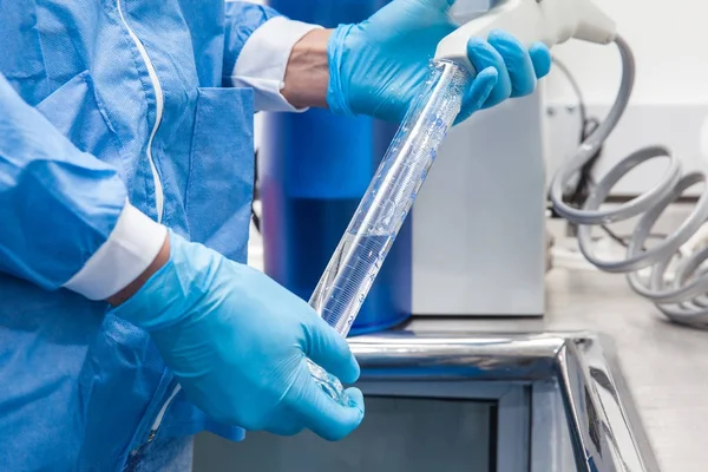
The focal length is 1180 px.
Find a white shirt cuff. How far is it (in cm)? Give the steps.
Position in the image: (120, 256)
Edge pixels: (83, 294), (153, 222)
Size in the image = √((153 - 83)² + (294 - 222)²) = 100 px
True size ≈ 8.0 cm
Distance from the camera = focal length × true size / size in the image = 1180 × 8.0 / 100 = 94.4 cm
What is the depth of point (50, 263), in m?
0.92
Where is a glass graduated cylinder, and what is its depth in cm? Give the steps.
Position in the image: (387, 205)
Edge pixels: (312, 373), (453, 64)
Size in the image = √((453 - 312)² + (373 - 64)²) = 340 px
True size ≈ 31.5 cm
Distance from the camera = focal length × true size / size in the image = 1180 × 31.5 / 340 = 109.3 cm
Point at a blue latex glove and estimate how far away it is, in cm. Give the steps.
Position in the image: (243, 343)
Edge pixels: (151, 277), (354, 426)
Size in the image = √((354 - 151)² + (426 - 277)²) = 252 px
True size ≈ 20.9 cm
Distance from the camera = focal length × true size / size in the image = 1180 × 20.9 / 252 = 97.9 cm
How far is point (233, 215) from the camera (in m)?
1.16
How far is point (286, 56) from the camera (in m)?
1.28
